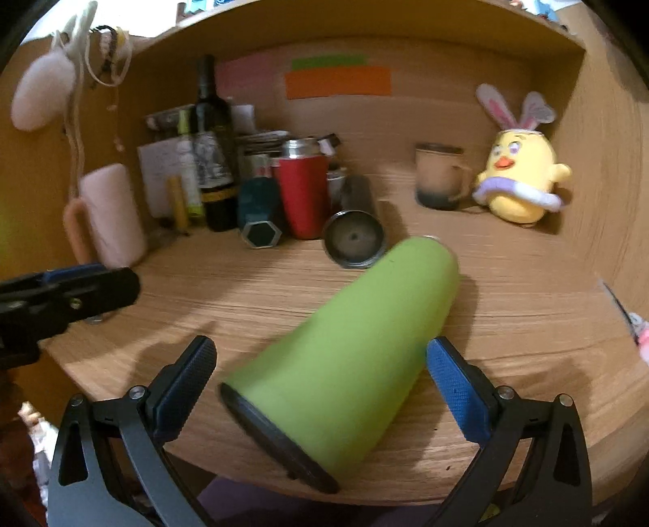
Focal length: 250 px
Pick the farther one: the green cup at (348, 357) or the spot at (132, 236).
The spot at (132, 236).

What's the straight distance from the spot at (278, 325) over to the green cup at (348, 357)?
Around 11.2 cm.

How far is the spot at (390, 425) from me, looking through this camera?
It's about 11.4 cm away.

